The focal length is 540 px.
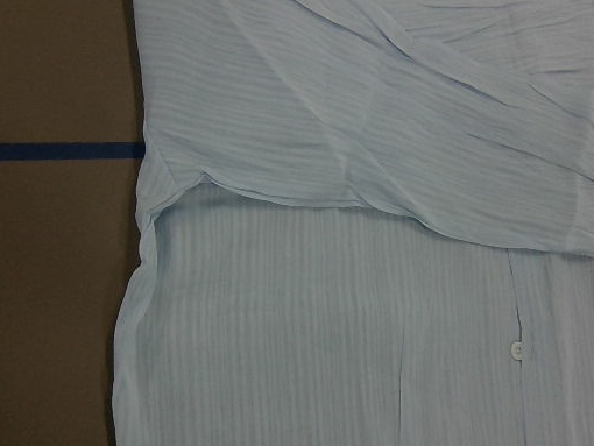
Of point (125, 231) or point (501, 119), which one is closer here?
point (125, 231)

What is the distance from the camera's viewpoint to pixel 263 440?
306mm

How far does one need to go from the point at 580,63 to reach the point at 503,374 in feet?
0.826

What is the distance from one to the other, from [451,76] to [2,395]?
13.54 inches

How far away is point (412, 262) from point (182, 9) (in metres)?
0.217

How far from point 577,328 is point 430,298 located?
114mm

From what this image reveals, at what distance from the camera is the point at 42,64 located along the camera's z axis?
0.314 metres

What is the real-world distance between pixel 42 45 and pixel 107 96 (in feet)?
0.148

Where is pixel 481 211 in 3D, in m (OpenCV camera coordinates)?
(0.128, -0.008, 0.375)

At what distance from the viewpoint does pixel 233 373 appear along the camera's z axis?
310mm

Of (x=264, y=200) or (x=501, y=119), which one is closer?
(x=264, y=200)

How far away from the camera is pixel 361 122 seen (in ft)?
1.189

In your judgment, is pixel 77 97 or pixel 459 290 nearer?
pixel 77 97

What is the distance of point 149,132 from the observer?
323 millimetres

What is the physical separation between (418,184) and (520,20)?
0.164m

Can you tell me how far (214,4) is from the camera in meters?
0.351

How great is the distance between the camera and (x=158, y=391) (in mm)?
297

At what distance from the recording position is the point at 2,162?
0.978ft

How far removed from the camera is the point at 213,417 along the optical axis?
30.2 centimetres

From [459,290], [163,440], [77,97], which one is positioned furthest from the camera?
[459,290]

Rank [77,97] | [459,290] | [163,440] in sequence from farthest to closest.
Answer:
[459,290]
[77,97]
[163,440]

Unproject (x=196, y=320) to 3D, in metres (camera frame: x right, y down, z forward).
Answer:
(-0.058, 0.056, 0.310)

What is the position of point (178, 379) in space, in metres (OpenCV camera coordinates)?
(-0.066, 0.087, 0.301)
